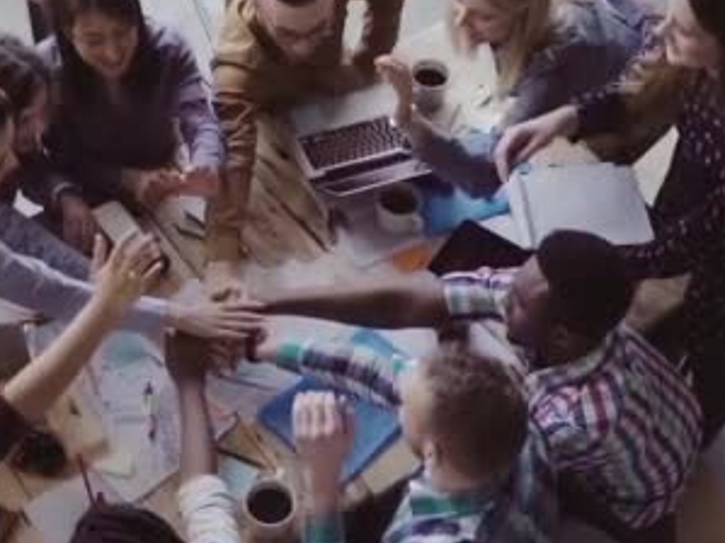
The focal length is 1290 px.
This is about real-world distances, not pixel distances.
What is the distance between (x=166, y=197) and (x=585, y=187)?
2.74ft

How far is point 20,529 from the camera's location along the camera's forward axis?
2057 mm

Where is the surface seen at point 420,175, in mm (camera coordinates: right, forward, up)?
(115, 2583, 191)

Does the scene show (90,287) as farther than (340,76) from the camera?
No

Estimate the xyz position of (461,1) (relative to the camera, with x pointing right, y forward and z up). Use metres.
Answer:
(0.20, 2.69, 0.56)

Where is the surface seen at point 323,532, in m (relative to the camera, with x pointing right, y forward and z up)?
(-0.06, 2.00, -0.40)

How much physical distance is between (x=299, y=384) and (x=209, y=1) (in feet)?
4.46

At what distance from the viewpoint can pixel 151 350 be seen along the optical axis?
230 cm

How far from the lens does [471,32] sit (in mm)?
2732

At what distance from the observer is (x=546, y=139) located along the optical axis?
266 centimetres

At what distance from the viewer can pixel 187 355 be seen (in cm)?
221

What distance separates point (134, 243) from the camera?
2273mm

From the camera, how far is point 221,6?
10.6 ft

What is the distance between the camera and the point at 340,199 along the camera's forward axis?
2518mm

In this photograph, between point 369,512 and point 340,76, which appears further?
point 340,76

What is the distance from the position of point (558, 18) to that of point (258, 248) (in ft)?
2.78

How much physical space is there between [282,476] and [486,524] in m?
0.37

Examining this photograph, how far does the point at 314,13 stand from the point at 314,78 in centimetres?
20

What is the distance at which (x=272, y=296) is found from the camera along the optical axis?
233 centimetres

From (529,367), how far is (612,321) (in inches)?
9.6

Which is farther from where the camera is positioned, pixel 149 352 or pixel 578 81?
pixel 578 81
